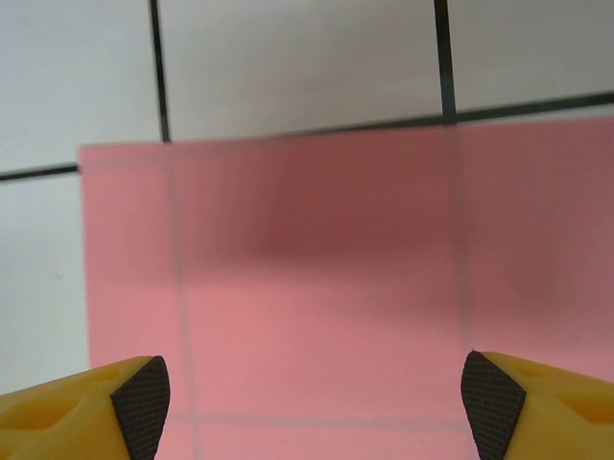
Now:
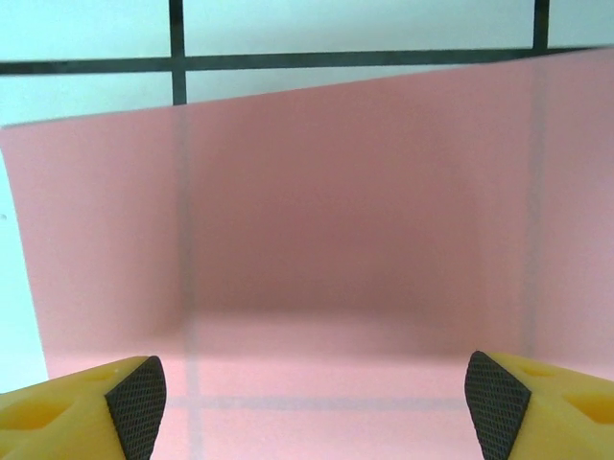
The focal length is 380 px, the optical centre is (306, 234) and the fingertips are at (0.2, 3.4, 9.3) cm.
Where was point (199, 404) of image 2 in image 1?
[201, 419]
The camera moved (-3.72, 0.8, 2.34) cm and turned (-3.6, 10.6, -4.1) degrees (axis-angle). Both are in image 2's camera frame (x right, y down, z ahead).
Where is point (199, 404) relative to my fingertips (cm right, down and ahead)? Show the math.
Match in image 1: (201, 419)
Lens distortion: small
Without the rotation = (201, 419) rotated by (3.6, -10.6, 4.1) degrees = (111, 392)
Shift in x = 111 - 199 = -88 px
Pixels from centre = 111 - 306 = -195 px
Depth = (focal length × move right - pixels from centre × move ahead) / shift = (380 × (-3.72) - (-195) × 2.34) / (-88) = (-1413.6 - (-456.3)) / (-88) = -957.3 / (-88) = 10.9 cm
Right of the camera = (x - centre x) × depth / focal length = (199 - 306) × 10.9 / 380 = -3.1 cm
Down from the camera = (y - centre y) × depth / focal length = (404 - 234) × 10.9 / 380 = 4.9 cm
From the fingertips = (right, down, depth) - fingertips = (-3.1, 4.9, 10.9) - (0.2, 3.4, 9.3) = (-3.3, 1.5, 1.6) cm
Between the fingers? no
